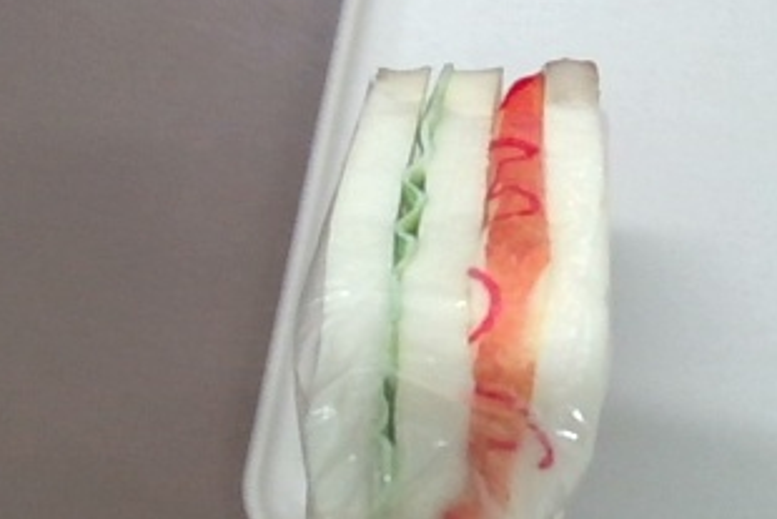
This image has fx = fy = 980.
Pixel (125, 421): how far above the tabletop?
0.000 m.
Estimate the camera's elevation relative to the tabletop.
0.353 m.
